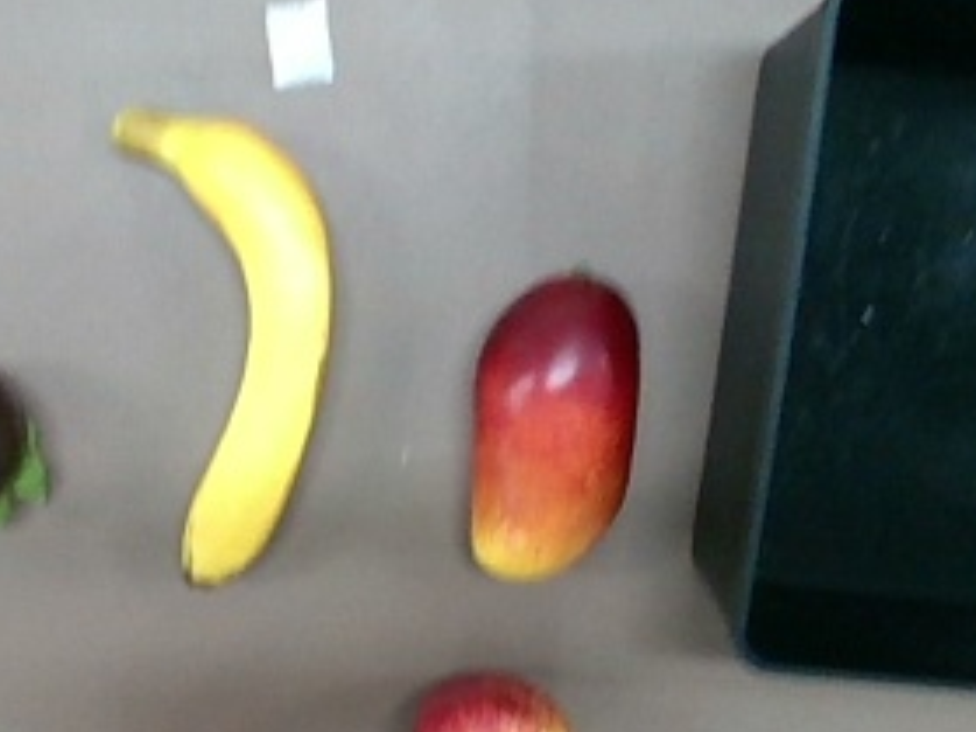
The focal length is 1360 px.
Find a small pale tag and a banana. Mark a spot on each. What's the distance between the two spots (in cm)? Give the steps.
Small pale tag: at (302, 40), depth ≈ 53.8 cm
Banana: at (267, 366), depth ≈ 52.4 cm
Difference in the image plane ≈ 13.1 cm
Depth difference = 53.8 - 52.4 = 1.4 cm
Distance = √(difference in the image plane² + depth difference²) = √(13.1² + 1.4²) = 13.2 cm
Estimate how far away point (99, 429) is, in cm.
56.5
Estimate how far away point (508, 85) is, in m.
0.539
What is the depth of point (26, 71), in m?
0.542
